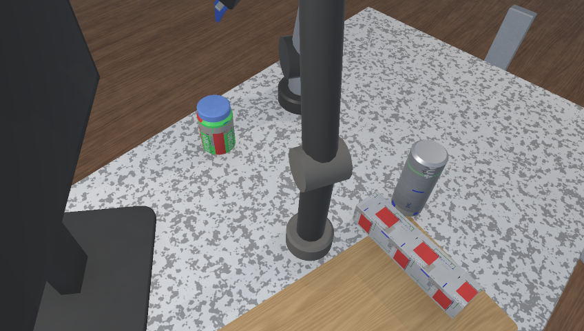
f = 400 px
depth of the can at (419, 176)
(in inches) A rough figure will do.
23 inches.

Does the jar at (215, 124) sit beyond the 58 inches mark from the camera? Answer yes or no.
No.

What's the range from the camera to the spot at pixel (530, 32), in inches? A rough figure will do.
93 inches.

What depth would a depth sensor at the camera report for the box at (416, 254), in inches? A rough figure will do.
22 inches.

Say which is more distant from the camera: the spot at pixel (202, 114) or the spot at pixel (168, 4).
The spot at pixel (168, 4).

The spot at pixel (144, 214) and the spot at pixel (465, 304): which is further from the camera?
The spot at pixel (144, 214).

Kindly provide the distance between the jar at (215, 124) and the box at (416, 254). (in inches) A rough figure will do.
15 inches.

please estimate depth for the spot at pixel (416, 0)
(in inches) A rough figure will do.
101 inches.

